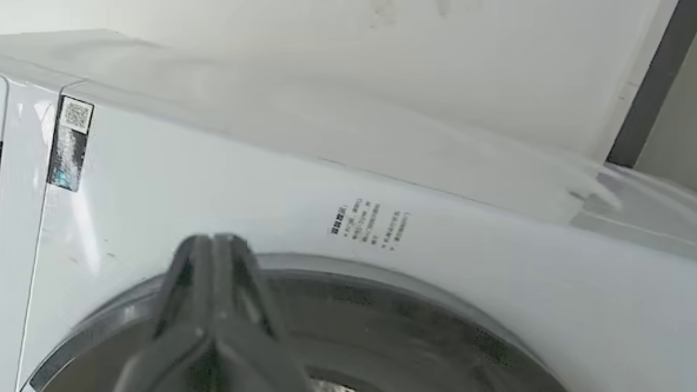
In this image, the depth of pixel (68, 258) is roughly 15.8 inches.
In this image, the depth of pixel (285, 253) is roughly 16.2 inches.
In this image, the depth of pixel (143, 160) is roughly 15.1 inches.
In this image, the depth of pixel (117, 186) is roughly 15.2 inches.
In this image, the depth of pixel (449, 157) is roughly 22.1 inches.
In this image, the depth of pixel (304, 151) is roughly 15.5 inches.
